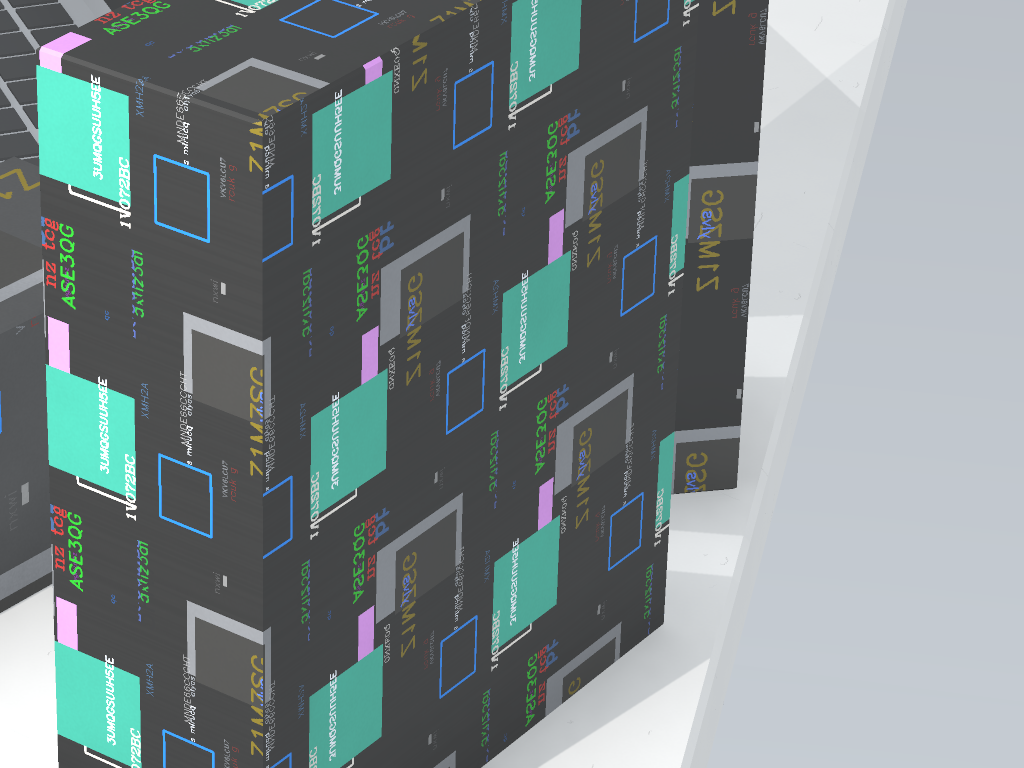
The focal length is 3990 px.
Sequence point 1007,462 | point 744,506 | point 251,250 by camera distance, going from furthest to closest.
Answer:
1. point 1007,462
2. point 744,506
3. point 251,250

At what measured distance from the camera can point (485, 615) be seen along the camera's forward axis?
0.98 m

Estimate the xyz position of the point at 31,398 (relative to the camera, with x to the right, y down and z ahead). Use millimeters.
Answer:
(-125, 4, 1038)

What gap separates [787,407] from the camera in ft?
3.86

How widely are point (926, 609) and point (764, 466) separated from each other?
5.353ft

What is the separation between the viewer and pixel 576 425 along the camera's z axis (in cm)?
98.8

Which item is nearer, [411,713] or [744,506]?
[411,713]

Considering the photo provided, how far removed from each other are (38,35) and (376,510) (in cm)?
47.3

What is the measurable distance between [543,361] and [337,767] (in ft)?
0.36

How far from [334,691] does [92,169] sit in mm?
142

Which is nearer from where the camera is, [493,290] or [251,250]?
[251,250]

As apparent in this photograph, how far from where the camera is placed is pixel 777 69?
1.38m

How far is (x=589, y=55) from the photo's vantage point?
3.077 ft

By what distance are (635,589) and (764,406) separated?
0.14 metres

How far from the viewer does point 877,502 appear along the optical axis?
9.433ft

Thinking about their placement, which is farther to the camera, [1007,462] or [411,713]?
[1007,462]

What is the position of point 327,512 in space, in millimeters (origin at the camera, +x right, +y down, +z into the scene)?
(-42, 29, 902)

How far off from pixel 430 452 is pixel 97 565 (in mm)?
82

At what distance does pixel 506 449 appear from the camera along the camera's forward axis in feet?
3.16

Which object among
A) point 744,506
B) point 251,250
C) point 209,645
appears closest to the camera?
point 251,250

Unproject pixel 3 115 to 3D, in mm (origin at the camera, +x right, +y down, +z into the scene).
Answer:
(-165, -87, 1295)

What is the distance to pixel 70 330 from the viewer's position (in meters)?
0.89

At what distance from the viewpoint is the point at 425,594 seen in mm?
951
